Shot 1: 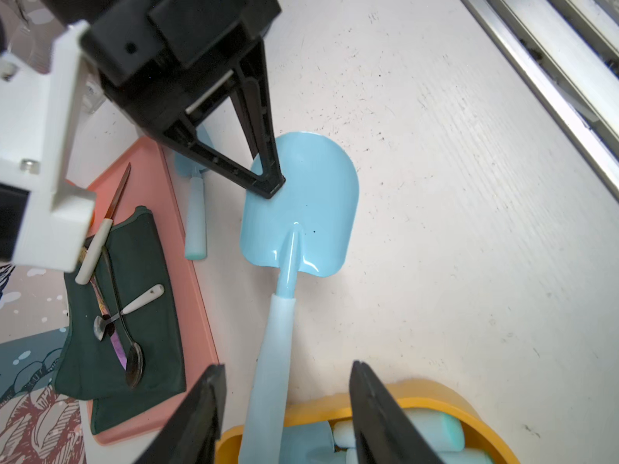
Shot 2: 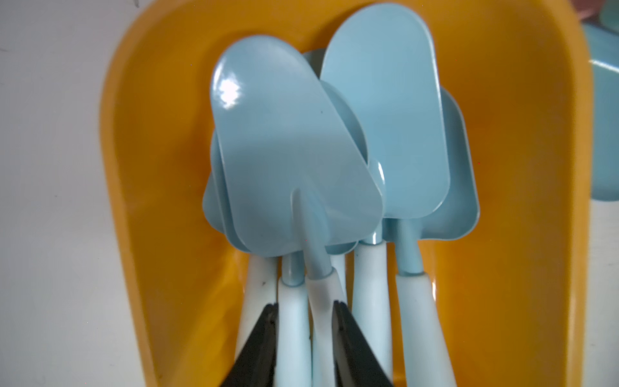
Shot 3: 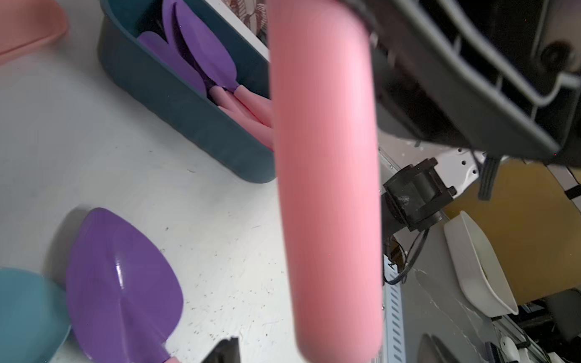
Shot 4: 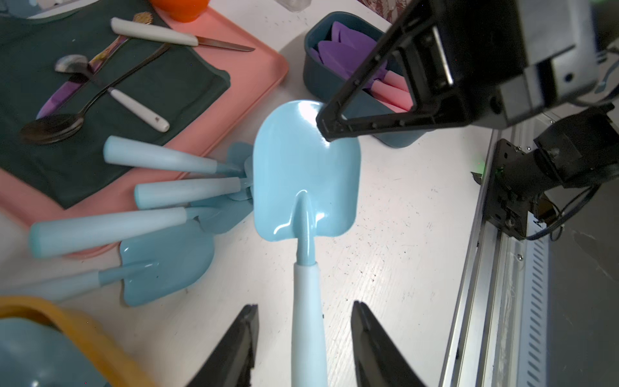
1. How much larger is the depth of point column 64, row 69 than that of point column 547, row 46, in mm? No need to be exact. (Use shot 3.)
230 millimetres
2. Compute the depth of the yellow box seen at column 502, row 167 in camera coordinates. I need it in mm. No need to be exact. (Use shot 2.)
91 millimetres
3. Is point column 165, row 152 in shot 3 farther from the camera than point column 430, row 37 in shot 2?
Yep
